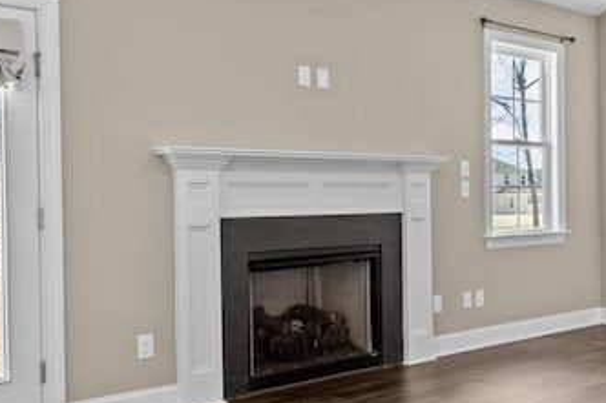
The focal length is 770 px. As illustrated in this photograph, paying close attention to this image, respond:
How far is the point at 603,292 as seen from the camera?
22.0 feet

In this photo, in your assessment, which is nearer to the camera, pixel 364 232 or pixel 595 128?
pixel 364 232

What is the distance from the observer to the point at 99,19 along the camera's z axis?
392 centimetres

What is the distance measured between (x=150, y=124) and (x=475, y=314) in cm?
289

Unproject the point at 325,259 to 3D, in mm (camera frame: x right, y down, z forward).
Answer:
(145, 366, 4780)

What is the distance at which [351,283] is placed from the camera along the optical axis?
4.99m

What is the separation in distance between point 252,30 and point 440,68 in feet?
5.32

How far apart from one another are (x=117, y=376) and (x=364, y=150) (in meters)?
2.15

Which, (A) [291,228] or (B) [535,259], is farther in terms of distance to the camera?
(B) [535,259]

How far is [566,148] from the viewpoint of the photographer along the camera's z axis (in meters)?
6.40

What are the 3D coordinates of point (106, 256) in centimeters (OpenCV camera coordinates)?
(-99, 28, 392)

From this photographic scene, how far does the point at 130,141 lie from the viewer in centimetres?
401

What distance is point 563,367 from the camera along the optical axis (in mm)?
4888

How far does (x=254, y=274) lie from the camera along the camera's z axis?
451cm

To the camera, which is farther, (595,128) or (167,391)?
(595,128)

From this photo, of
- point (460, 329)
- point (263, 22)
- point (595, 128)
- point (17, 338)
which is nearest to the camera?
point (17, 338)

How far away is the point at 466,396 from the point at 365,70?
2.19m

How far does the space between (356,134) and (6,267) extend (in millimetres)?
2351

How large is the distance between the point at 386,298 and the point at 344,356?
47 cm

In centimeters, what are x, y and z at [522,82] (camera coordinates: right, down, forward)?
(179, -96, 620)

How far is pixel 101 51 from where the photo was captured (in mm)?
3925

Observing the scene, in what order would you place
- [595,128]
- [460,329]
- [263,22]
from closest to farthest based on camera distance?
1. [263,22]
2. [460,329]
3. [595,128]

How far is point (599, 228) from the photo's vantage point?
671cm
